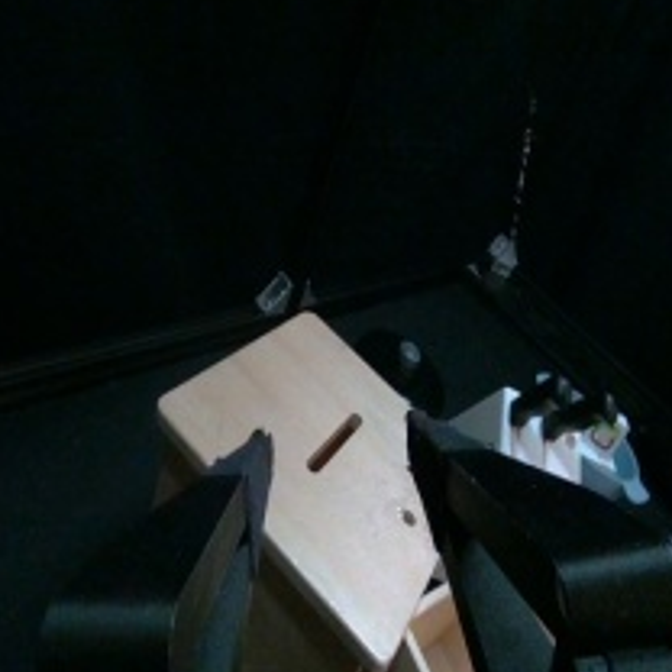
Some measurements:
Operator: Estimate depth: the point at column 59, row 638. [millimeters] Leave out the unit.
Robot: 68
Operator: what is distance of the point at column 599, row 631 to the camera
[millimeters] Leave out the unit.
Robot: 70
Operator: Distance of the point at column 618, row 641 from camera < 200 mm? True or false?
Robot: True
